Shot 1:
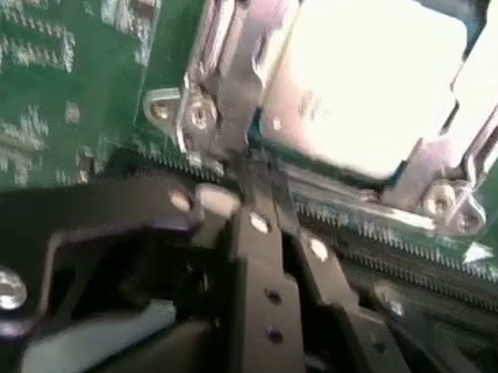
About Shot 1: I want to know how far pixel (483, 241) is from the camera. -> ~162 mm
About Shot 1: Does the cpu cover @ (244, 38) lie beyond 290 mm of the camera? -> nope
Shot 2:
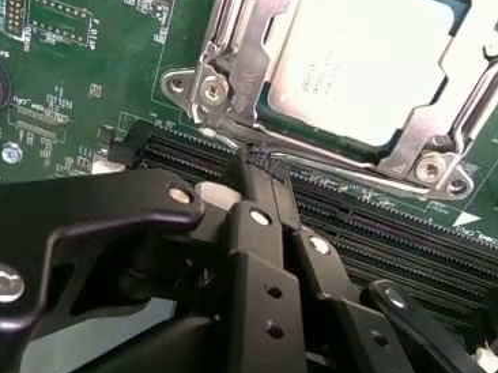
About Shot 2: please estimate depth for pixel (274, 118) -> ~166 mm
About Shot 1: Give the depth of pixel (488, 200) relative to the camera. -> ~155 mm
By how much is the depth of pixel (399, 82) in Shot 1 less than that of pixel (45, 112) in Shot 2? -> 48 mm
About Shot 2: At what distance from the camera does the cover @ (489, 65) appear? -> ~149 mm
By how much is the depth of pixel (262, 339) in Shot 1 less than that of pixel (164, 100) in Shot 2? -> 92 mm
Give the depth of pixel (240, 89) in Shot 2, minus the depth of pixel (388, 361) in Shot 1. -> 67 mm
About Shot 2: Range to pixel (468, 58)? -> ~148 mm
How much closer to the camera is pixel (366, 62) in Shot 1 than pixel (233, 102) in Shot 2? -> 31 mm
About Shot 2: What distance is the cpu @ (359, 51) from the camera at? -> ~149 mm
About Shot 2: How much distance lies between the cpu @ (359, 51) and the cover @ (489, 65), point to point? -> ~35 mm
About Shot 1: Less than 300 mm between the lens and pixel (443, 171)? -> yep
